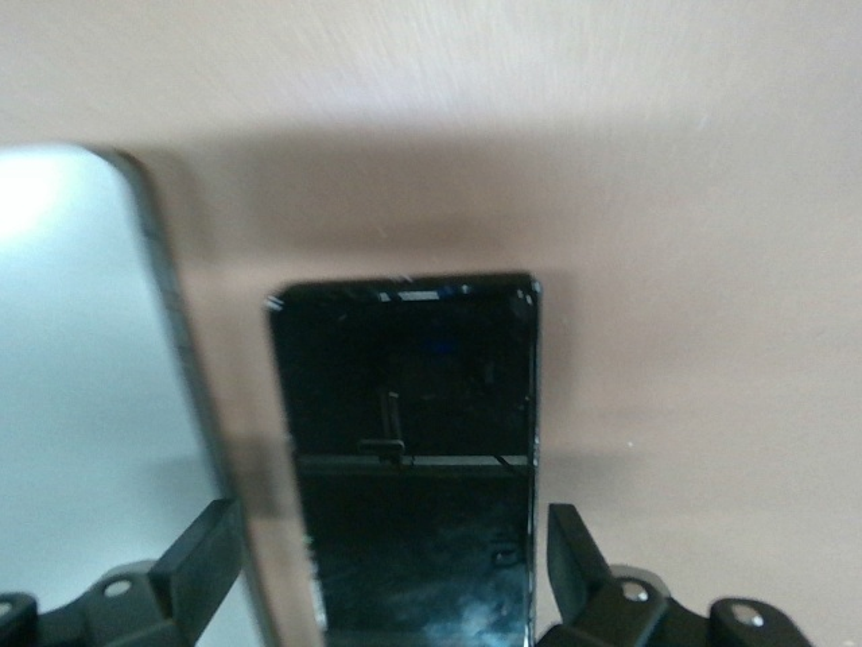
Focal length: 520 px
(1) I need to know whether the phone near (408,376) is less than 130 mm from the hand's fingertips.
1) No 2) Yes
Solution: 2
